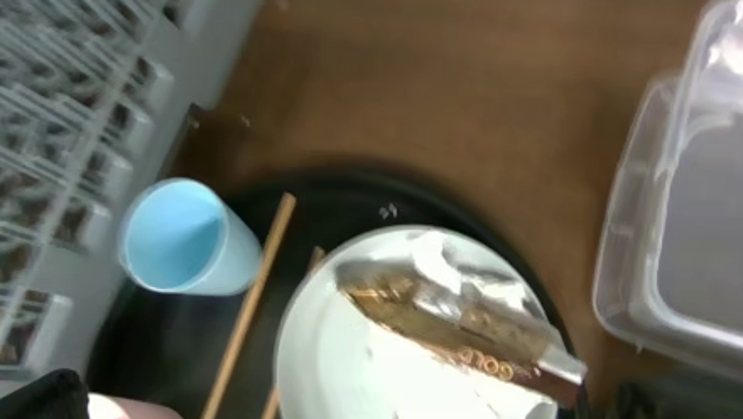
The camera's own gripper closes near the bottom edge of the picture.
how far away is the blue cup at pixel (189,245) from the camera in this shot
[a] 72.2 cm [b] 40.3 cm
-> [b] 40.3 cm
On which side, left or right, of the fingers is the blue cup at pixel (189,245)?
[a] right [b] left
-> [b] left
